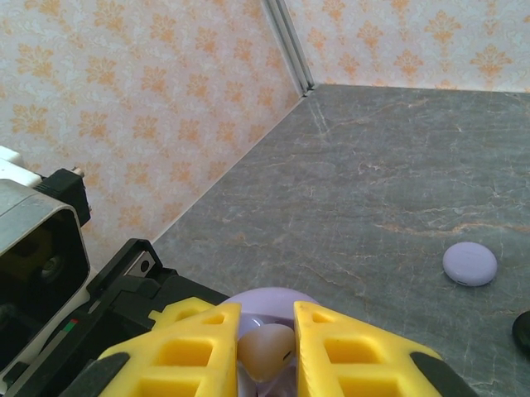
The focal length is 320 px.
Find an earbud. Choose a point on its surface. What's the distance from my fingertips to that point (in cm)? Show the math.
Where the fingertips would meet: pixel (269, 317), depth ≈ 9.3 cm
Earbud: pixel (267, 347), depth ≈ 8.8 cm
Forward = object depth − fingertip depth = 8.8 − 9.3 = -0.5 cm
Right of the fingertips ≈ 0.0 cm
Down from the fingertips ≈ 0.7 cm
Straight-line distance = √(forward² + right² + down²) = √((-0.5)² + 0.0² + 0.7²) = 0.9 cm
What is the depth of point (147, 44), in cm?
60.5
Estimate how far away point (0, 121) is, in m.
0.502
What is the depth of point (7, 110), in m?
0.504
